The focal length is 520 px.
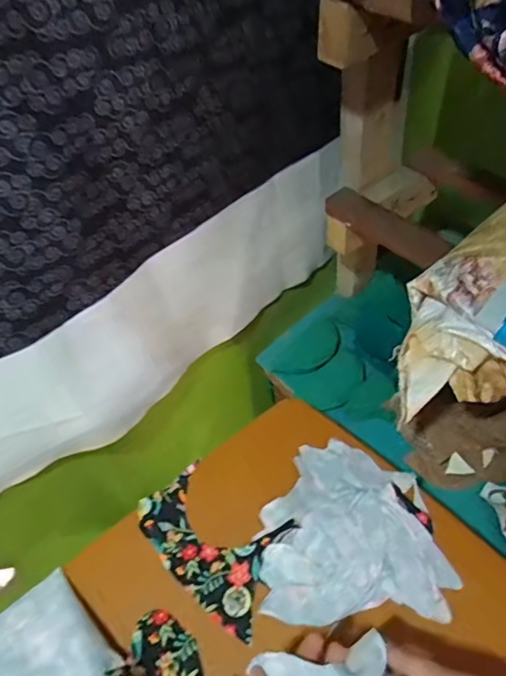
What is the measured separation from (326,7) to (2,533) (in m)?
0.823

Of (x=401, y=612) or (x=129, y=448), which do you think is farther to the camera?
(x=129, y=448)

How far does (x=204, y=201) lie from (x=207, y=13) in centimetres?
19.8

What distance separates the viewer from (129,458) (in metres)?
0.905

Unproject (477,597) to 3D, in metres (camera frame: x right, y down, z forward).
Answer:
(0.218, 0.251, 0.505)

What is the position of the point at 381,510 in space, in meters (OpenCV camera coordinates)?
(0.135, 0.180, 0.545)

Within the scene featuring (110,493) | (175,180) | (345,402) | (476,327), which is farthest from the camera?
(110,493)

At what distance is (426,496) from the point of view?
0.569 m

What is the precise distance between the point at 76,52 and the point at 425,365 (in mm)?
426

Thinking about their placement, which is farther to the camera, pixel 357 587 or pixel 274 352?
pixel 274 352

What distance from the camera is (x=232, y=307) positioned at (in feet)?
2.593

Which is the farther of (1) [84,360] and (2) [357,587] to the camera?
(1) [84,360]

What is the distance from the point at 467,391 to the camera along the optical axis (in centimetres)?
51.8

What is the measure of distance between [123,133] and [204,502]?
1.307 ft

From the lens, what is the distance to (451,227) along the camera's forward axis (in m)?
0.982

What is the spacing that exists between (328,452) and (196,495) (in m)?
0.160

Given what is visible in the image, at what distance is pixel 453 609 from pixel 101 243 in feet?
1.660

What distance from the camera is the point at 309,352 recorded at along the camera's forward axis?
32.63 inches

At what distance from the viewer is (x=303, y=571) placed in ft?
1.715

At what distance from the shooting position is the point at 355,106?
24.72 inches

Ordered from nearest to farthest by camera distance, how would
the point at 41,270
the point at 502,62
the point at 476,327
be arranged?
the point at 502,62, the point at 476,327, the point at 41,270

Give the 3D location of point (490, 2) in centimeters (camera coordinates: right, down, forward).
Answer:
(15.1, -21.4, 33.1)

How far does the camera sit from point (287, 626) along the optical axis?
501 millimetres
